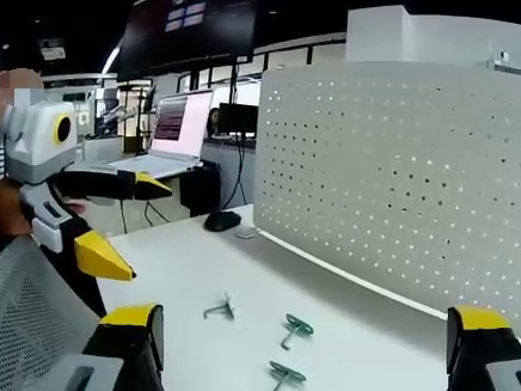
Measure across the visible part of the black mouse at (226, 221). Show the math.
Actual span: about 9.0 cm
Edges: (204, 221), (240, 221)
Span in pixels = 240 - 204 = 36 px
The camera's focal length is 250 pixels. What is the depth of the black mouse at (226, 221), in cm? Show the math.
Distance = focal length * actual span / span in pixels = 250 * 9.0 / 36 = 62.5 cm
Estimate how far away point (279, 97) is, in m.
0.487
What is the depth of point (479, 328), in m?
0.067
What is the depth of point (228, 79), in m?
5.305
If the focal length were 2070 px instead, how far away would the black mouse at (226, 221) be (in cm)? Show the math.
Distance = focal length * actual span / span in pixels = 2070 * 9.0 / 36 = 517.5 cm
